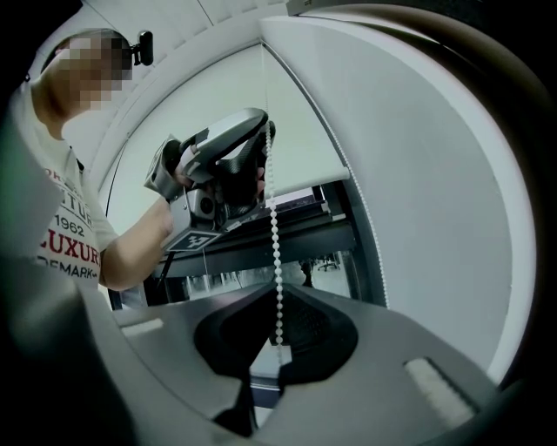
**Question:** How far does the spot at pixel (x=175, y=288) lie from the point of view of this shot?
**Answer:** about 20.3 inches

**Question:** camera to the spot at pixel (x=333, y=243) distance pls
**Answer:** about 11.9 inches

**Question:** Estimate depth: the spot at pixel (x=306, y=209).
**Answer:** about 12.9 inches

**Question:** I'd like the distance from the camera to the spot at pixel (x=237, y=170).
**Answer:** about 6.0 inches

**Question:** What distance separates the spot at pixel (x=296, y=300) from the camera?
**Answer:** about 3.3 inches

